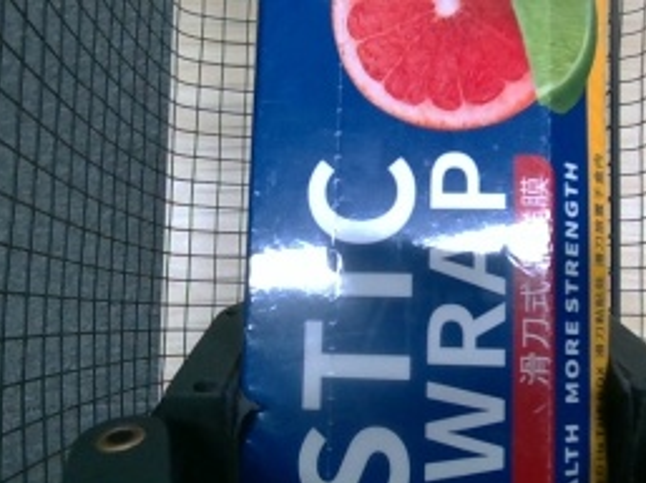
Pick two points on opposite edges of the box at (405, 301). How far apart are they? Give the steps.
True span ≈ 4.9 cm
Opposite edges: (249, 300), (603, 303)
Span in the image = √((603 - 249)² + (303 - 300)²) = 354 px
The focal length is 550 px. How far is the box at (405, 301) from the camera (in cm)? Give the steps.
Depth = focal length × true span / span in the image = 550 × 4.9 / 354 = 7.6 cm
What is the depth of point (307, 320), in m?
0.076
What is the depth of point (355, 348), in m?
0.075
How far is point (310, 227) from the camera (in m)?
0.076
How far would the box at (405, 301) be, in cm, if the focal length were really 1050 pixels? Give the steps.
Depth = focal length × true span / span in the image = 1050 × 4.9 / 354 = 14.5 cm
